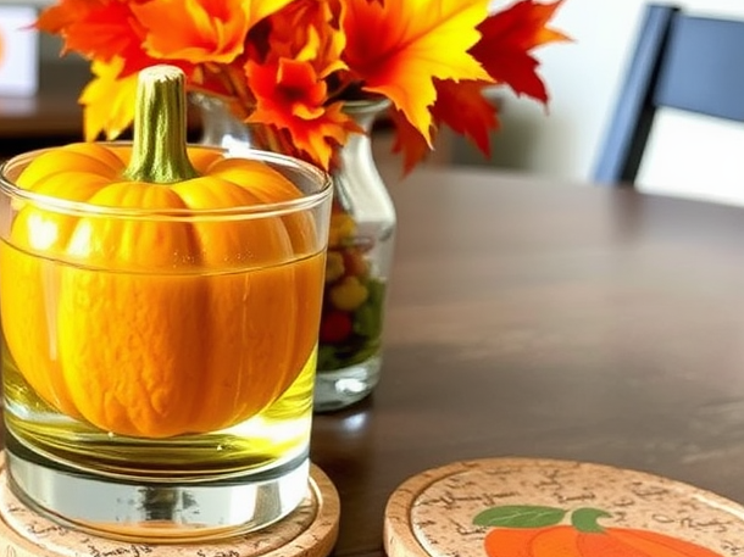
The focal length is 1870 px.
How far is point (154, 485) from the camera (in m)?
0.490
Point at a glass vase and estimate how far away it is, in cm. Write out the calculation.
Position in the image: (348, 246)
Edge pixels: (223, 101), (372, 388)
Apparent span = √((372 − 223)² + (388 − 101)²) = 323 px
True span ≈ 10.6 cm
Distance = focal length × true span / apparent span = 1870 × 10.6 / 323 = 61.4 cm
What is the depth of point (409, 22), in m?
0.545
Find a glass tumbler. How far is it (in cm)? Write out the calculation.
Position in the image: (160, 352)
Edge pixels: (153, 536), (193, 152)
Apparent span = √((193 − 153)² + (536 − 152)²) = 386 px
True span ≈ 10.1 cm
Distance = focal length × true span / apparent span = 1870 × 10.1 / 386 = 48.9 cm
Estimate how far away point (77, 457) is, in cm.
49.8
